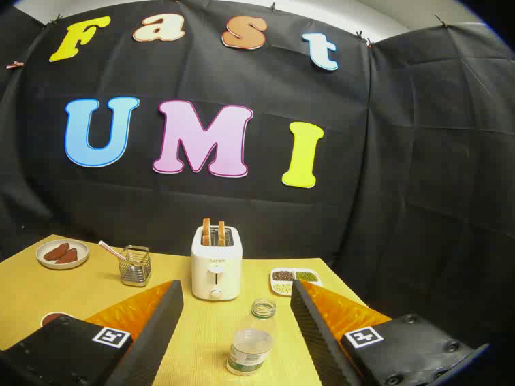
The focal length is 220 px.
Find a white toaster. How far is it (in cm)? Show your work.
Location: (214, 261)
Opposite edges: (191, 263), (241, 263)
Size in the image = 241 - 191 = 50 px
Real size: about 11.2 cm
Distance from the camera = focal length * real size / size in the image = 220 * 11.2 / 50 = 49.3 cm
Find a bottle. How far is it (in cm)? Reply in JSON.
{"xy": [257, 329], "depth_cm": 23.1}
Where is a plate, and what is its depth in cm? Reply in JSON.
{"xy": [54, 244], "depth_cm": 57.4}
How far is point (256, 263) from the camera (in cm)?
73.2
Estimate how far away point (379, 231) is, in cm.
86.6
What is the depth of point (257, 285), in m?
0.59
